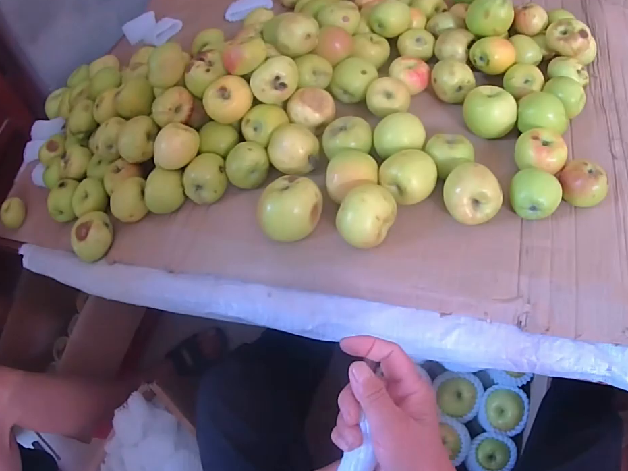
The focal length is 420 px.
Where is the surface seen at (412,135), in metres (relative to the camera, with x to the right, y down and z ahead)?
(0.108, -0.117, 0.463)

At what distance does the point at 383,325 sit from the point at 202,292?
21.6cm

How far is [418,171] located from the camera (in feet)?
1.40

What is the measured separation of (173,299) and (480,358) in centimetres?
35.9

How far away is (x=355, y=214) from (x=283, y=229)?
0.08 m

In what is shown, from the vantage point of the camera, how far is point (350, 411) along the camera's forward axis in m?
0.27

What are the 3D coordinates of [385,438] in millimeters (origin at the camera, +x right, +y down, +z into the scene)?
(43, 135, 251)

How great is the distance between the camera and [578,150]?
46.6cm

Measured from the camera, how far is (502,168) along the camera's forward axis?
49.5 cm

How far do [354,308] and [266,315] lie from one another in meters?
0.10

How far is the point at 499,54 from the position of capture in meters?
0.50

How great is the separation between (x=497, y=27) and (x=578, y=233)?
12.78 inches

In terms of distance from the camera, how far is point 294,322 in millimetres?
435

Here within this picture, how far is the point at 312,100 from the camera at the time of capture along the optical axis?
1.676ft

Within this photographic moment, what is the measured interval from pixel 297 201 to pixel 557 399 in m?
0.42

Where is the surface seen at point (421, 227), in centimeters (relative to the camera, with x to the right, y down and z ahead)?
(11.8, -1.0, 44.9)

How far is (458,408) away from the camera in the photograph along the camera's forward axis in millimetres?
566

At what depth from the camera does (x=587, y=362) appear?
335mm
